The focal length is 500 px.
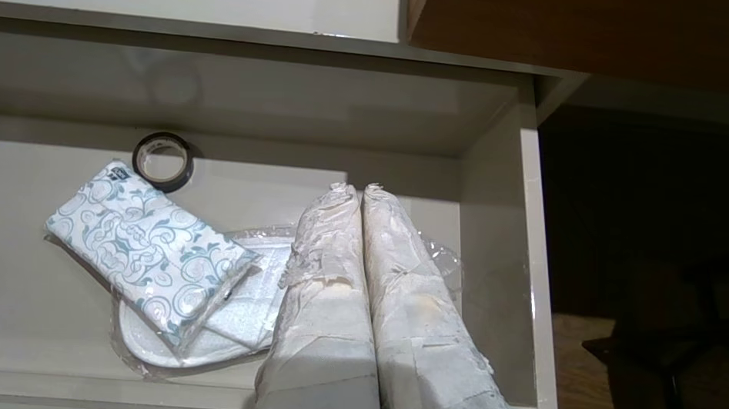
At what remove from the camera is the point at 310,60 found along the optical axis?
0.412 metres

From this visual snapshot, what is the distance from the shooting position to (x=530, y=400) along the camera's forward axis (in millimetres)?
389

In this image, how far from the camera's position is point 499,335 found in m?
0.450

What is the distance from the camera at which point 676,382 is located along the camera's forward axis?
0.982 m

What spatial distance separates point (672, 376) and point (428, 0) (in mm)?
971

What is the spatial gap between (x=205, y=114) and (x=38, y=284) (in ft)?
0.797

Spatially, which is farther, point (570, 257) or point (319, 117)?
point (570, 257)

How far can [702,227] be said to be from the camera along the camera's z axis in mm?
1127

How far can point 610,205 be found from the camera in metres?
1.097

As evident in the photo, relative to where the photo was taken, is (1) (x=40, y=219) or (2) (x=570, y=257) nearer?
(1) (x=40, y=219)

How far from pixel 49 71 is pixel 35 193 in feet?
0.467

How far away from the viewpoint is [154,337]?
43.2 cm

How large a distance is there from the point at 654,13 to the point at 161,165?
17.99 inches

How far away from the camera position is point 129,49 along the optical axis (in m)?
0.399

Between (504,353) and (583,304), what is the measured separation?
650 millimetres

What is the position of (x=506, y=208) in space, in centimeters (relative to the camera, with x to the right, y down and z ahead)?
(12.8, 0.5, 46.2)

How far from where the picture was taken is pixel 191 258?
43.6 cm

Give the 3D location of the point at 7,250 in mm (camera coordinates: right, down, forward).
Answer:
(-368, 47, 473)

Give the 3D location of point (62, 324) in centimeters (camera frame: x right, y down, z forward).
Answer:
(-30.0, 11.9, 45.9)

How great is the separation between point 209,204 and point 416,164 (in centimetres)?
24.1
